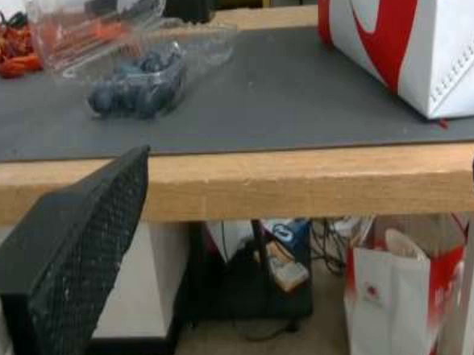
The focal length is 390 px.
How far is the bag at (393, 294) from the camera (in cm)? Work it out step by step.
Real span ≈ 28.4 cm
Endpoints: (346, 289), (456, 303)
Apparent span = sqrt((456 - 346)^2 + (303 - 289)^2) = 111 px
Distance from the camera = focal length * real span / apparent span = 390 * 28.4 / 111 = 99.8 cm
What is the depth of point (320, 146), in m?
0.261
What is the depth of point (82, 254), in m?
0.082
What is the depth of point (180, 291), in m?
1.269
